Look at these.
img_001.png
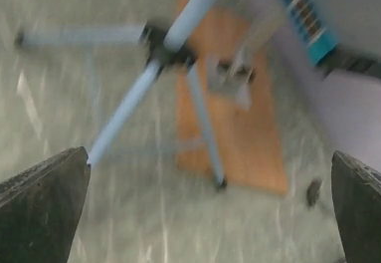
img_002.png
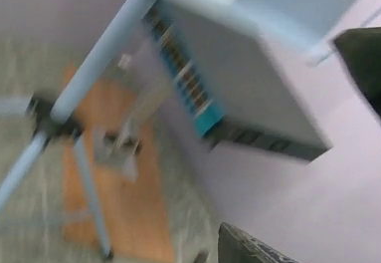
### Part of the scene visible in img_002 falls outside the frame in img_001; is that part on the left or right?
right

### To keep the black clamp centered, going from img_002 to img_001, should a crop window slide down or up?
up

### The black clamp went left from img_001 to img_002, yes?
yes

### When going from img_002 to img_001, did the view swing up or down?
down

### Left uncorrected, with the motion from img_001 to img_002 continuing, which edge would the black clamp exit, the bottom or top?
bottom

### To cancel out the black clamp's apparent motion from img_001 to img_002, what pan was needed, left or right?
left

